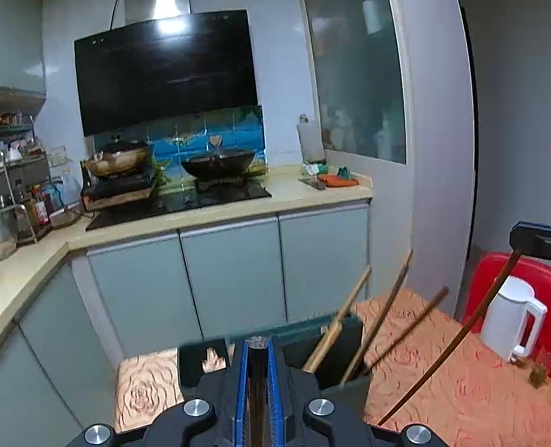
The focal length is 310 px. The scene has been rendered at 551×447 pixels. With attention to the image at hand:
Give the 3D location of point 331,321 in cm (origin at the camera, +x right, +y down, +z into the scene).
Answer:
(6.6, 11.1, 34.2)

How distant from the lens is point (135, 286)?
1088 millimetres

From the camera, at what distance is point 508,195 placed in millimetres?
1797

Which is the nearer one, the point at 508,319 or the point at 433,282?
the point at 508,319

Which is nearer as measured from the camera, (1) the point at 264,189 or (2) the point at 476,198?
(1) the point at 264,189

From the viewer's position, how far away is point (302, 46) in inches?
59.72

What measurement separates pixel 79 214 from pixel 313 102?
131.9 centimetres

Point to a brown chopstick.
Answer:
(454, 342)

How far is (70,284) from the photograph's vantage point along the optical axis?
0.959 metres

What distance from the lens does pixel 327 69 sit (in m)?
1.396

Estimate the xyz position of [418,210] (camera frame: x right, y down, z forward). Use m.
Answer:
(0.478, -0.055, 0.973)

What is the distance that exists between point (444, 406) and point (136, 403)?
49.1 cm

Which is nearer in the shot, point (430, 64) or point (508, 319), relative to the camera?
point (508, 319)

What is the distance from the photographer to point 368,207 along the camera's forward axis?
1238mm

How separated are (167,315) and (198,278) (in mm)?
210

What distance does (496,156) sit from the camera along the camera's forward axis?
1.840m

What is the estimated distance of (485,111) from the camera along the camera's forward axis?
1.822 metres

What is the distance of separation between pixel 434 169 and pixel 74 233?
1.333 m
